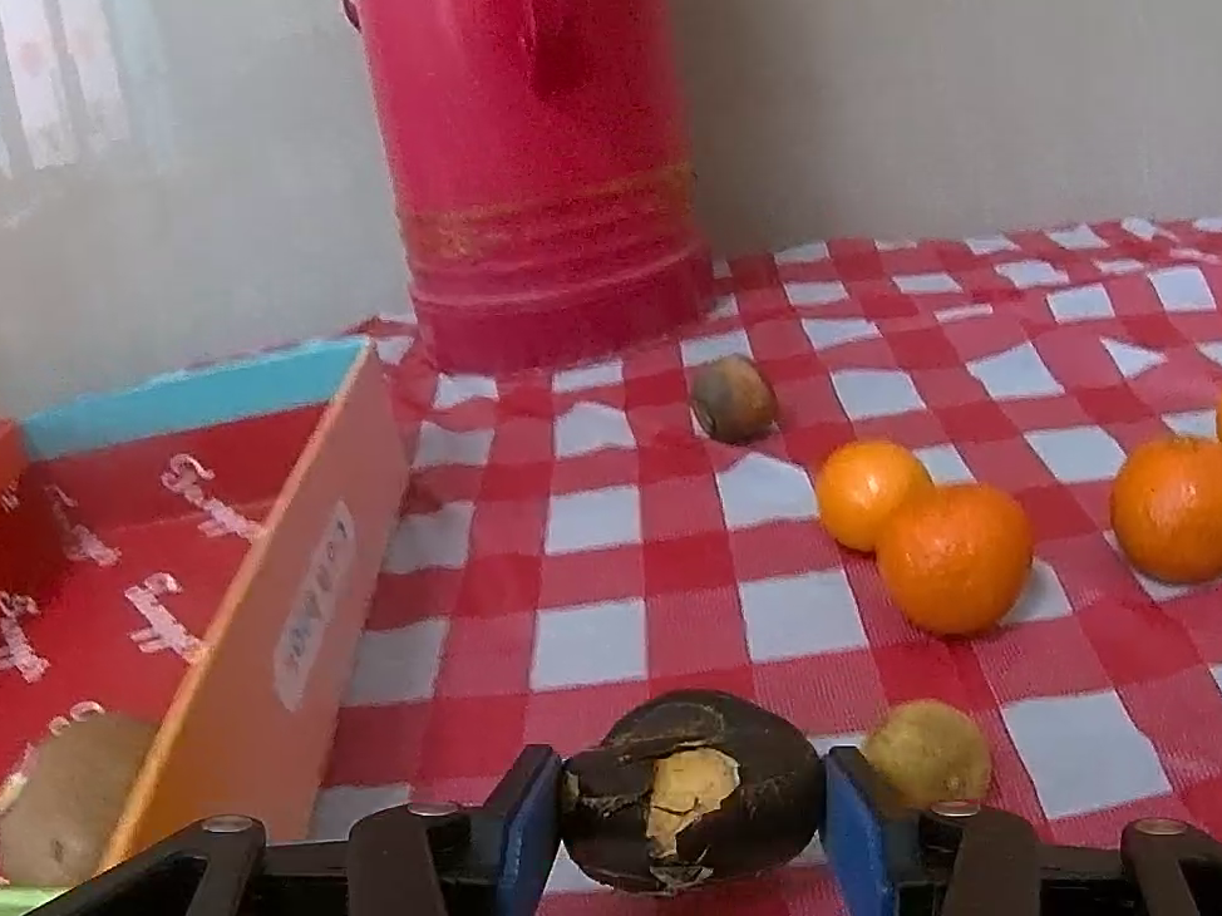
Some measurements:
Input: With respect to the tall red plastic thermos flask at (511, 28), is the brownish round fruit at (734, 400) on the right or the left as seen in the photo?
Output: right
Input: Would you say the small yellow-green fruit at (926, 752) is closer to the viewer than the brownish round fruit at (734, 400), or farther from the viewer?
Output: closer
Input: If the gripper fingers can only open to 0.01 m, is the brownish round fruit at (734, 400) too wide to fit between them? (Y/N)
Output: Y
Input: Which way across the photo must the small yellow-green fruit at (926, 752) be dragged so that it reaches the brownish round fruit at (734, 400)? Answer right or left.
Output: left
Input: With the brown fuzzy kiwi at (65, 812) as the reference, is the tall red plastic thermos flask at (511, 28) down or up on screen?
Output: up
